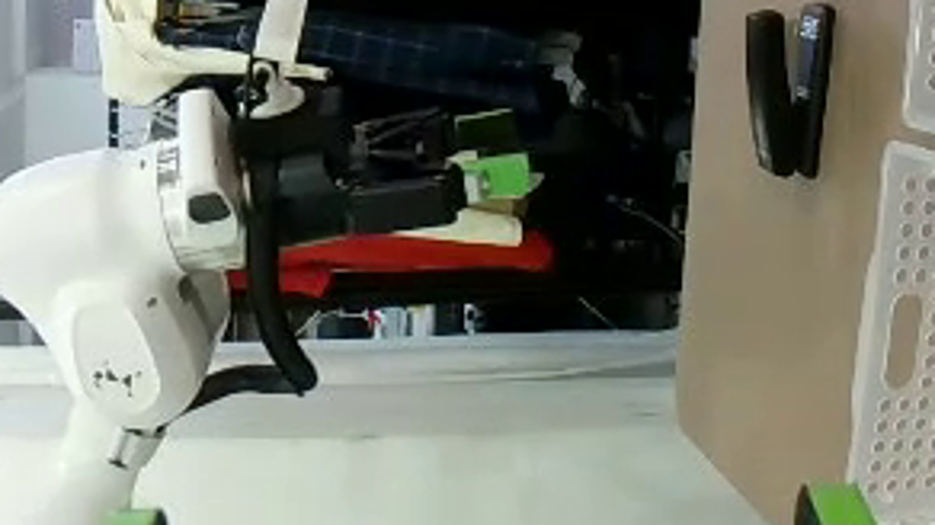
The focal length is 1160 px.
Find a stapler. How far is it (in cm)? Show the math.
Pixel: (792, 94)
Endpoints: (748, 86), (827, 93)
Size in pixels = √((827 − 748)² + (93 − 86)²) = 79 px
Actual size ≈ 5.5 cm
Distance from the camera = focal length × actual size / size in pixels = 1160 × 5.5 / 79 = 80.8 cm
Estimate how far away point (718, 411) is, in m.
0.942
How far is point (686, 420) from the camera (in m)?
1.015
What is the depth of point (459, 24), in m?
1.934
